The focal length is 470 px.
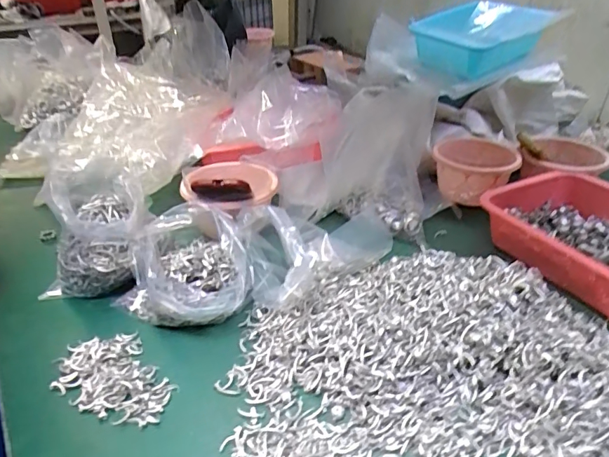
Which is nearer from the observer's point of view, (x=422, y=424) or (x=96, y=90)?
(x=422, y=424)

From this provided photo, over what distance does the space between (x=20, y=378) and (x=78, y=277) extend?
0.447 ft

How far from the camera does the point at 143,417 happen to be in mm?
464

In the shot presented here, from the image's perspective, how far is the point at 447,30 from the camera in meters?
0.938

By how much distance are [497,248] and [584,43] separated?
1.476 metres

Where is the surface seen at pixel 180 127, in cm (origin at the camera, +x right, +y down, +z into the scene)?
(-21.9, -17.9, 82.7)

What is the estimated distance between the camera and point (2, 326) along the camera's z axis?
1.902 ft

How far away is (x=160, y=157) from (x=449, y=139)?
52.5 centimetres

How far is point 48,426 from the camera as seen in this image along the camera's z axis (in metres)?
0.459

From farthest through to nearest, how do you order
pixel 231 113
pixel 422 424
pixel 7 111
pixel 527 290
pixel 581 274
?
pixel 7 111 > pixel 231 113 > pixel 581 274 > pixel 527 290 > pixel 422 424

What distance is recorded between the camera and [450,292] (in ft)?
1.783

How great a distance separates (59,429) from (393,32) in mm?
912

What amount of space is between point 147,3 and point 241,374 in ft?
2.110

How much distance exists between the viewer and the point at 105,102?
0.893 meters

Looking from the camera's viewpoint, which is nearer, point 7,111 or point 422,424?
point 422,424

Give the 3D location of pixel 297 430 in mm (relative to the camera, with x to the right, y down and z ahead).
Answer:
(-6, 194, 449)

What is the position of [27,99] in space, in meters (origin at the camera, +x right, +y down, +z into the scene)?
(-0.691, -0.321, 1.168)

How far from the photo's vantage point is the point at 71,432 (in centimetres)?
45.2

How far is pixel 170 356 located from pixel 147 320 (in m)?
0.064

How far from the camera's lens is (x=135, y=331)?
56.2 centimetres

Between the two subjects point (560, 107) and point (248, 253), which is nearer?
point (248, 253)

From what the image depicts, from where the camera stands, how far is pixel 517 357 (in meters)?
0.487

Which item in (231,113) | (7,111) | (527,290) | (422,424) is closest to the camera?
(422,424)
